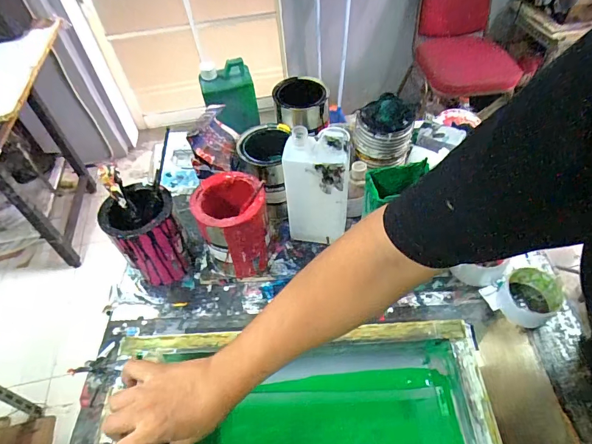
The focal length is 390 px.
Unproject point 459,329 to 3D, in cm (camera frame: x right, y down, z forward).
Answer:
(23.8, 15.7, 55.4)

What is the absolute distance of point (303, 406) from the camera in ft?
1.746

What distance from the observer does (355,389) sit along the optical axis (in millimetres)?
542

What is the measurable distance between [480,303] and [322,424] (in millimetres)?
314

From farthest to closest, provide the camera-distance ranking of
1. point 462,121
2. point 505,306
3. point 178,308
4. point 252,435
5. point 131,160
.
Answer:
point 131,160, point 462,121, point 178,308, point 505,306, point 252,435

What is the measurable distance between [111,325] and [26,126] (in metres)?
1.403

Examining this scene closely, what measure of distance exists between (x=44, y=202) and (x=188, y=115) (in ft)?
3.092

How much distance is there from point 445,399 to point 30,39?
1.633 meters

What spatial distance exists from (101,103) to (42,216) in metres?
0.777

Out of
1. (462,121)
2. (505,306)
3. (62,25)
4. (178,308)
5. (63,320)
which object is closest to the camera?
(505,306)

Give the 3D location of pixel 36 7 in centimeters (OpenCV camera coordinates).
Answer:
(-104.9, -86.9, 162.5)

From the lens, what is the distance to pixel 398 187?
1.664 feet

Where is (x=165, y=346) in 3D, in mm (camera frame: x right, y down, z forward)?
(-186, 179, 565)

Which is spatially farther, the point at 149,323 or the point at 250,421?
the point at 149,323

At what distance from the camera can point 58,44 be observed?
1.578m

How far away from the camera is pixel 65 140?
1.833 m

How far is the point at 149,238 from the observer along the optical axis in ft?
1.931

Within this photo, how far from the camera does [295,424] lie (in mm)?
521

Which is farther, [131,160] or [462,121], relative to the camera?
[131,160]

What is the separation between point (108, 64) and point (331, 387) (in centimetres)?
202.4

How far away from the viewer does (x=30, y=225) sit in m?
1.478

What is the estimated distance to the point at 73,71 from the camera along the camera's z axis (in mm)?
1754
